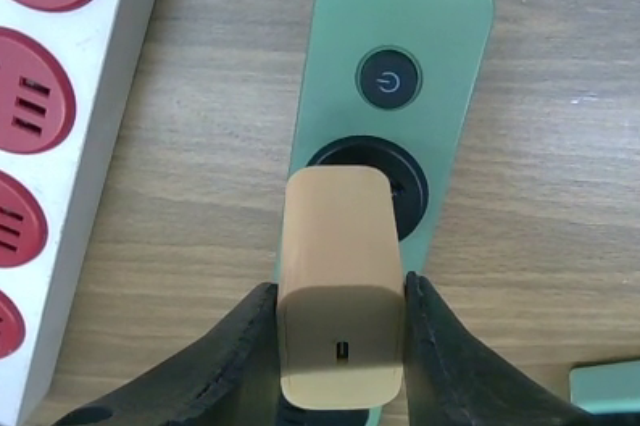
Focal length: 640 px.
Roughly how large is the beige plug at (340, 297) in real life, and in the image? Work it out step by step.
Physical size ≈ 5.7 cm
Edges: (340, 167), (340, 409)
Size in pixels = 409 - 167 = 242 px
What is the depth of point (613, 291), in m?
0.230
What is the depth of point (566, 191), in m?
0.212
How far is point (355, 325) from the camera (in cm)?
13.2
